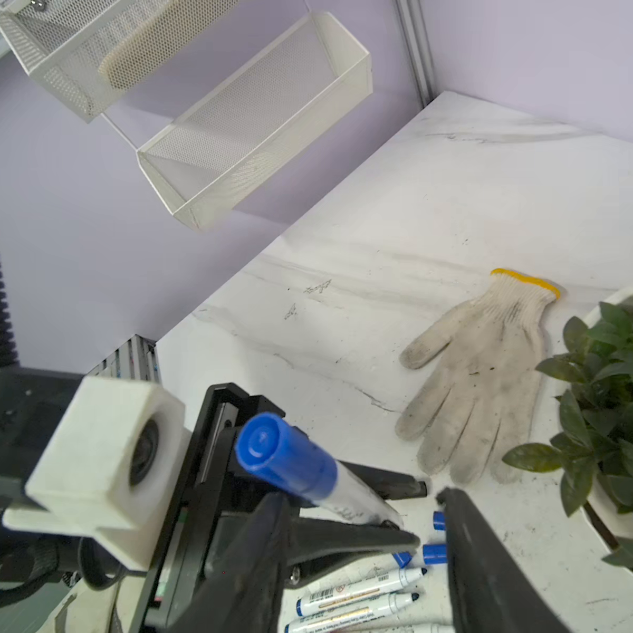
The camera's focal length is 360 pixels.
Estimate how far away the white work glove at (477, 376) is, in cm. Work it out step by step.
Physical size ~ 14.4 cm
Edge pixels: (400, 359), (537, 389)
Size in the image = sqrt((537 - 400)**2 + (389 - 359)**2) = 140 px
Distance = focal length * physical size / size in the image = 360 * 14.4 / 140 = 37.0 cm
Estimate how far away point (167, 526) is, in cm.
14.7
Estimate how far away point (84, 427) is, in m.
0.09
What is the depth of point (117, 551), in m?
0.12
